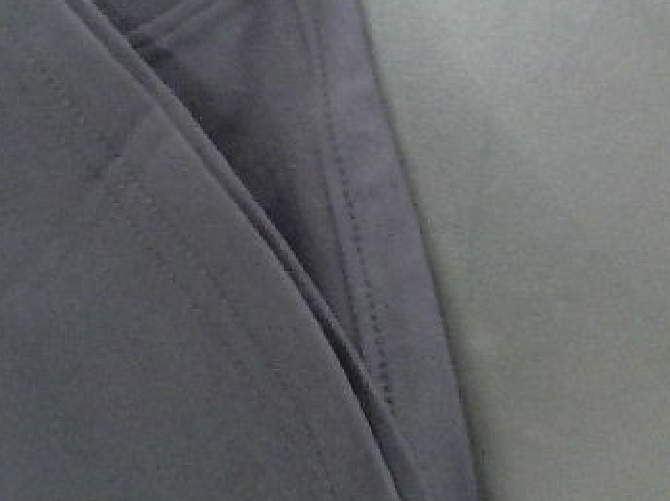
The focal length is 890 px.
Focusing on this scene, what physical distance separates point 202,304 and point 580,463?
0.081 metres

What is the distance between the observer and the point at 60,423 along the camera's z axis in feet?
0.630

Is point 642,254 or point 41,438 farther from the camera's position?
point 41,438

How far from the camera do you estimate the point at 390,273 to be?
0.178 metres

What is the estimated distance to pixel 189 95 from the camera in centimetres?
18.4

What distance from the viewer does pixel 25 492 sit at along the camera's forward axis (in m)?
0.195

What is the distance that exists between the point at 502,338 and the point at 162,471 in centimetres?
7.6

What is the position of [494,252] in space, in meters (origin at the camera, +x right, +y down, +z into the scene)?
(0.031, 0.000, 0.177)

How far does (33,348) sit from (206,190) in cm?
5.3

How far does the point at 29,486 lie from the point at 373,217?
0.097m

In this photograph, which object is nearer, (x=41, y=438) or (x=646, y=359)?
(x=646, y=359)

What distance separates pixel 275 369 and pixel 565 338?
0.057 m

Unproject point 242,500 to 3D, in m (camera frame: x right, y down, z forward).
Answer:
(-0.019, 0.051, 0.183)

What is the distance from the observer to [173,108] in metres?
0.184

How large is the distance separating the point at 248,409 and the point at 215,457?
0.042 ft

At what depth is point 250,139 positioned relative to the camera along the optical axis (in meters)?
0.183

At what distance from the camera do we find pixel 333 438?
6.92 inches

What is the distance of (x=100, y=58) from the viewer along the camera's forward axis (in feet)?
0.609

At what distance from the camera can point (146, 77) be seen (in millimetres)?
185

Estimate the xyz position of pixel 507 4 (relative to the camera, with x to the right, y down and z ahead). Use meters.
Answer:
(0.034, -0.048, 0.175)
